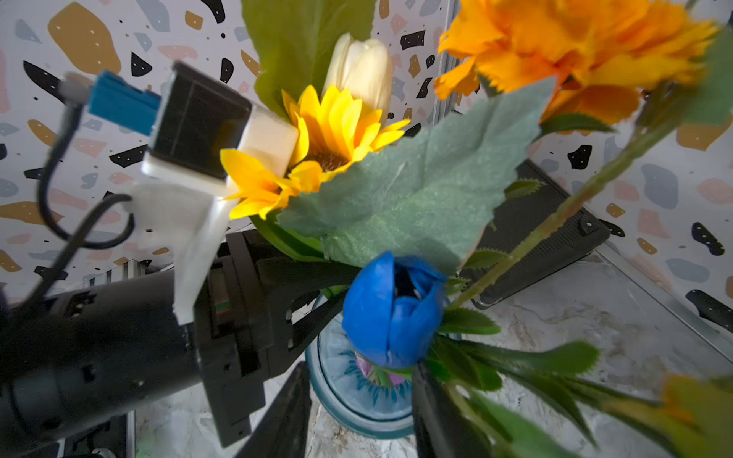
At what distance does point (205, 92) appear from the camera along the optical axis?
0.086 m

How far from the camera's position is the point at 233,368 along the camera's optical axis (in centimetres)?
10.6

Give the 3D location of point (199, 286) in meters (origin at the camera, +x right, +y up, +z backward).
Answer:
(-0.067, -0.023, -0.107)

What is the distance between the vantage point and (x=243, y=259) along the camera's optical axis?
130 mm

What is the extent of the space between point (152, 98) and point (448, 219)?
0.352ft

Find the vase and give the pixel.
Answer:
[357,414]

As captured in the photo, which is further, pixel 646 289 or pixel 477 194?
pixel 646 289

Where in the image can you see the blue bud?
(390, 313)

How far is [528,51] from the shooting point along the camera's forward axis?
0.081m

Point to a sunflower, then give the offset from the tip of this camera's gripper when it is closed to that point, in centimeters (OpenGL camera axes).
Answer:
(338,131), offset (-1.0, 8.8, -1.2)

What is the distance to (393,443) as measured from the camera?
0.309m

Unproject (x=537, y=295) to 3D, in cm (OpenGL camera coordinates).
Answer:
(26.2, -9.4, -38.2)

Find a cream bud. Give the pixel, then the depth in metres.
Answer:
[363, 67], 0.109 metres

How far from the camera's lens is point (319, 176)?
0.310 ft

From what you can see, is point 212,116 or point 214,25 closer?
point 212,116

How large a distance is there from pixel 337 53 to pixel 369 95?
2.2cm

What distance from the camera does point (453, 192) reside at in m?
0.083

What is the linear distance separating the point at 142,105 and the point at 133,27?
0.348 meters

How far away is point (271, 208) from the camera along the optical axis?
0.098m

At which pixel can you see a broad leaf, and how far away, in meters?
(417, 189), 0.087 meters

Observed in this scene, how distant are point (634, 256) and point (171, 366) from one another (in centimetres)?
59.2

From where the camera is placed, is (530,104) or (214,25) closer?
(530,104)
